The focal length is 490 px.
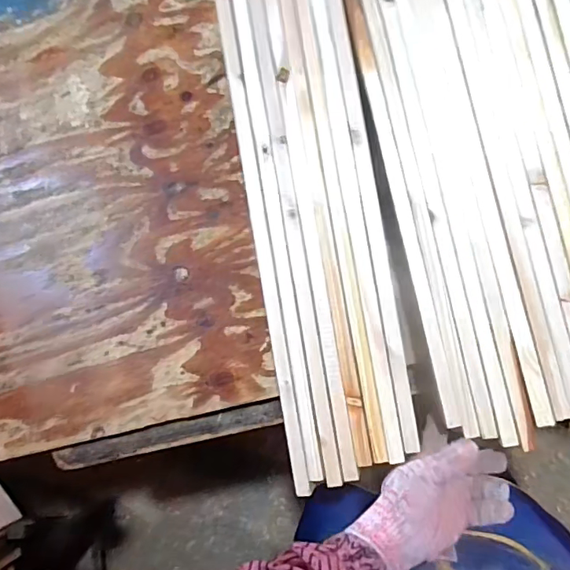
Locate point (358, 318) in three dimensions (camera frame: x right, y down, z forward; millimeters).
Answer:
(72, 33, 478)

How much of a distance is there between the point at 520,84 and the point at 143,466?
1252 mm

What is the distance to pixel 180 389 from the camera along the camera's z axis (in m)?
0.572

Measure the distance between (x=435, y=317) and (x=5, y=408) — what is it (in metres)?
0.525

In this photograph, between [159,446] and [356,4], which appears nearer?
[356,4]

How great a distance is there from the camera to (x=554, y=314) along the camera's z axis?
438 mm

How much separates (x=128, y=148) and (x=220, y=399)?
0.316 m

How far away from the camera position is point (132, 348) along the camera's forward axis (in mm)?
591

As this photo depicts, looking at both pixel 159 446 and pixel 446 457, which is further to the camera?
pixel 159 446

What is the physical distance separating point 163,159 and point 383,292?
1.008 ft

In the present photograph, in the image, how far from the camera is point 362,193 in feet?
1.590

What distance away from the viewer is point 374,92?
48.7 cm

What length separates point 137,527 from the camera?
1.258 m

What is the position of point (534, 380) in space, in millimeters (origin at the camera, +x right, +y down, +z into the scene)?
(229, 88, 437)

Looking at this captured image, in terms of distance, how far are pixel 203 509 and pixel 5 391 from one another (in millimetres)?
805

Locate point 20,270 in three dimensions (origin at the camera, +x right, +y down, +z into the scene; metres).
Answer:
(-0.320, -0.017, 0.623)

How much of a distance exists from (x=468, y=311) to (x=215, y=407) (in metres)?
0.297

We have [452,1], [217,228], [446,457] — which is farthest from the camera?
[217,228]

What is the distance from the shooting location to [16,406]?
2.027ft

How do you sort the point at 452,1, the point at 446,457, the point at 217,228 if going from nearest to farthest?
1. the point at 446,457
2. the point at 452,1
3. the point at 217,228

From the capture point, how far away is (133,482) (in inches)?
51.57

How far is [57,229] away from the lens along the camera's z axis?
623 mm

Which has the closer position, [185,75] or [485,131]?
[485,131]
